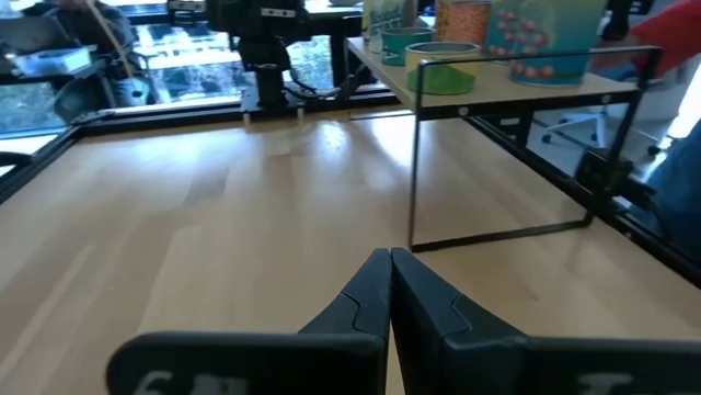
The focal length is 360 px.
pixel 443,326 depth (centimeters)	6
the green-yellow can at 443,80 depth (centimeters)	30
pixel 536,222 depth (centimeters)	40
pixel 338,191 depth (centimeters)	47
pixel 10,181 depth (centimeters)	50
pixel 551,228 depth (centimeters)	38
